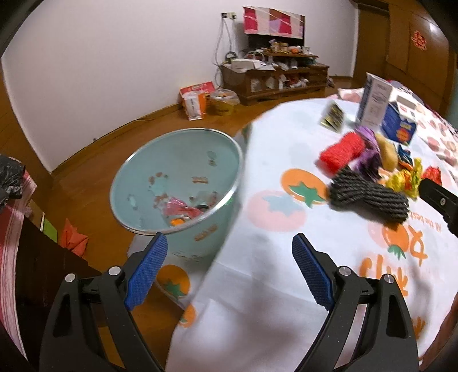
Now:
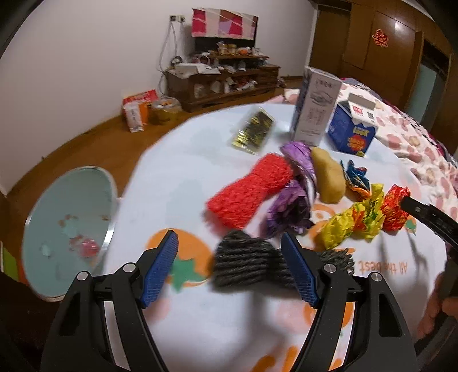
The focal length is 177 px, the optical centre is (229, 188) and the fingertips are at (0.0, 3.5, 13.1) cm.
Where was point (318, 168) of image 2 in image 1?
[380, 145]
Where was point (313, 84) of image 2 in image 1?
[374, 87]
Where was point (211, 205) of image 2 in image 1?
[324, 154]
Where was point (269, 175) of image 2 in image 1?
[353, 143]
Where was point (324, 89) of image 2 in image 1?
[381, 91]
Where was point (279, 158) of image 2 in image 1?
[357, 135]
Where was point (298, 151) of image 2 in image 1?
[367, 132]
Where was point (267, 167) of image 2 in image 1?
[351, 138]
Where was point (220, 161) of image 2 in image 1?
[316, 134]
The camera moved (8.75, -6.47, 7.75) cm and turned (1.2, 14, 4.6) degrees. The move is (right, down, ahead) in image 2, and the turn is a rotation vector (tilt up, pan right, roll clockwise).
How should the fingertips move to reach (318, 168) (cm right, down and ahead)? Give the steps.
Match in image 1: (380, 145)
Lens distortion: too large to triangulate
Depth by eye ≈ 21.0 cm
Right of the camera ≈ 11.7 cm
Down from the camera ≈ -2.6 cm
From the fingertips = (right, down, depth) - fingertips = (11.7, -2.6, 21.0) - (0.0, 3.5, 13.1) = (11.7, -6.1, 7.9) cm
Would closing now pinch that exact spot? no
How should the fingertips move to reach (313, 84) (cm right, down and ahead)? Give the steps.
Match in image 1: (374, 87)
Lens distortion: too large to triangulate
Depth by eye ≈ 20.4 cm
Right of the camera ≈ 12.3 cm
Down from the camera ≈ -15.1 cm
From the fingertips = (right, down, depth) - fingertips = (12.3, -15.1, 20.4) - (0.0, 3.5, 13.1) = (12.3, -18.6, 7.3) cm
Would closing now pinch that exact spot? no
